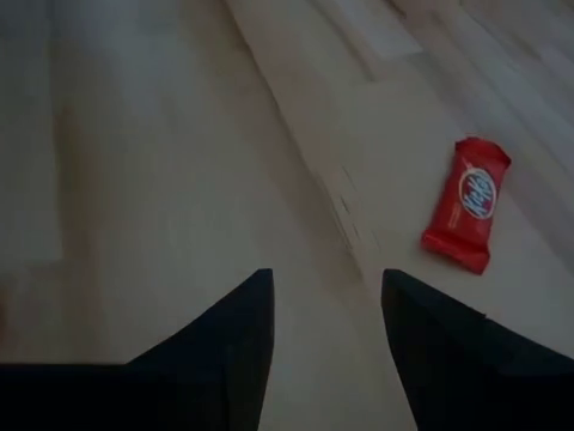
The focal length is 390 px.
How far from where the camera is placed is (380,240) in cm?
20.9

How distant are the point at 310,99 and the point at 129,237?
14.8 cm

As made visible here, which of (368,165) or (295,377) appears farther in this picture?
(368,165)

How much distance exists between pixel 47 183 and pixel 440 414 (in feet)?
0.729

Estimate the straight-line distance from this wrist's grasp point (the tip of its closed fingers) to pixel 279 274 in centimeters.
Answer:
8.8

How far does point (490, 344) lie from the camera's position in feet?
0.208

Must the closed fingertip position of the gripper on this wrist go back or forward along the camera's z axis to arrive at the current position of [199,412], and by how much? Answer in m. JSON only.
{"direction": "back", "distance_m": 0.063}

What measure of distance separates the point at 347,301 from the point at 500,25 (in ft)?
0.994

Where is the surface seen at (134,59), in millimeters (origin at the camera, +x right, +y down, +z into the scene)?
(-108, -111, 278)

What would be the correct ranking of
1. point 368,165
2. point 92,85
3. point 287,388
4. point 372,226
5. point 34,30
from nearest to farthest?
point 287,388, point 372,226, point 368,165, point 92,85, point 34,30

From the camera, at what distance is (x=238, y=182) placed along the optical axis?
0.225m

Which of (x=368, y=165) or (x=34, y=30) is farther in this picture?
(x=34, y=30)

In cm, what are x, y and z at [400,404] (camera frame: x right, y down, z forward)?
(4.9, 8.1, 16.4)

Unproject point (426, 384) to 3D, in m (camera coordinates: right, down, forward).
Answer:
(0.028, 0.034, 0.078)

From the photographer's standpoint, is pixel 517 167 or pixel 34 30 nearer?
pixel 517 167

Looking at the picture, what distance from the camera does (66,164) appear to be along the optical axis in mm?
223

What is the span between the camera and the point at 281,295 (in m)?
0.189

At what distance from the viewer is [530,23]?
344 millimetres

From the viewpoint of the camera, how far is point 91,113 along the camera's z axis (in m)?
0.247

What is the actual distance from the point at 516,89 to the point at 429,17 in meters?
0.103

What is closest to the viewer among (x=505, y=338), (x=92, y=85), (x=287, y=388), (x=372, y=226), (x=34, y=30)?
(x=505, y=338)

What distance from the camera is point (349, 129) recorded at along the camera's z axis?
254 mm

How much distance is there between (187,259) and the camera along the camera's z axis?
196mm

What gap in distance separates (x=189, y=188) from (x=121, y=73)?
0.113 m

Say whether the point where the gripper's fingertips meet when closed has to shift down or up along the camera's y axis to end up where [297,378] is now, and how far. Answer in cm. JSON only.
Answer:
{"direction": "down", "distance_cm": 5.1}

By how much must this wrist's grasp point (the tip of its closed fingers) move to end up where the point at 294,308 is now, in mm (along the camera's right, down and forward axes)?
(-9, 25, 77)
